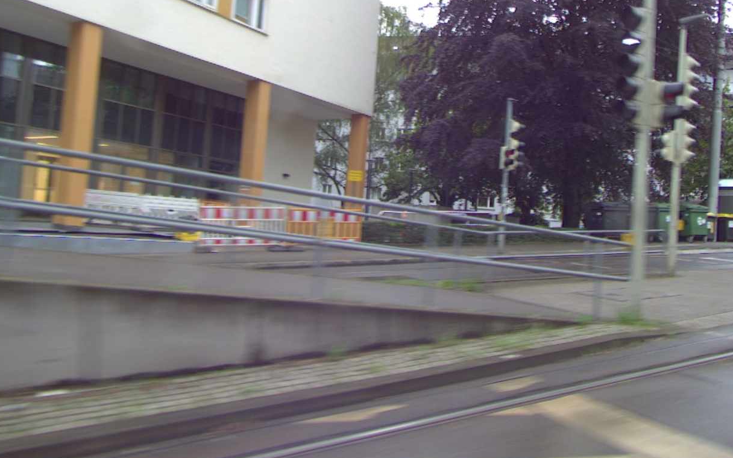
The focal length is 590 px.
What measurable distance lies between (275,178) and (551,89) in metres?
12.0

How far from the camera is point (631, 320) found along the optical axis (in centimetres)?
739

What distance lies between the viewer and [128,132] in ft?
65.1

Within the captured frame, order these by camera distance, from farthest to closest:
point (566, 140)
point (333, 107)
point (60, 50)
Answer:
1. point (333, 107)
2. point (566, 140)
3. point (60, 50)

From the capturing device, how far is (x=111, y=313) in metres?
4.80

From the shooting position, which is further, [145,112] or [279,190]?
[279,190]

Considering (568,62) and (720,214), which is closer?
(568,62)

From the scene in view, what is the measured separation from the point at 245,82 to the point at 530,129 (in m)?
10.3

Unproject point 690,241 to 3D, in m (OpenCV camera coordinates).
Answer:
(11.70, 0.42, 21.75)

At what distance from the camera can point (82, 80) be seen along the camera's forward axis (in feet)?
50.2

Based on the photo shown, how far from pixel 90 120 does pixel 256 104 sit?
20.8 feet

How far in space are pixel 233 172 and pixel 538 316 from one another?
1834 cm

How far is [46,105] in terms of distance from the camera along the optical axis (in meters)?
17.5

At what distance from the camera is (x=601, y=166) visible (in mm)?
23951

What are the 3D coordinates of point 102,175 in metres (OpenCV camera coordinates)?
(-10.46, -2.07, 23.25)

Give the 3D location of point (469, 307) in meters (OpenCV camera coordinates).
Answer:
(1.49, 1.08, 8.69)

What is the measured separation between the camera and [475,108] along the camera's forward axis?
2407 centimetres

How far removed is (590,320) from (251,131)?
15079 millimetres

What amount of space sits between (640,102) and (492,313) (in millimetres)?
3168

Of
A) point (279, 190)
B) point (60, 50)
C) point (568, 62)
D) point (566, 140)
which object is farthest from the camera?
point (279, 190)

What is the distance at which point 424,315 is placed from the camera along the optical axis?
5.70m

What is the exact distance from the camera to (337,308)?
16.8 ft

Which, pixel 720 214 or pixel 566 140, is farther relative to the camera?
pixel 720 214
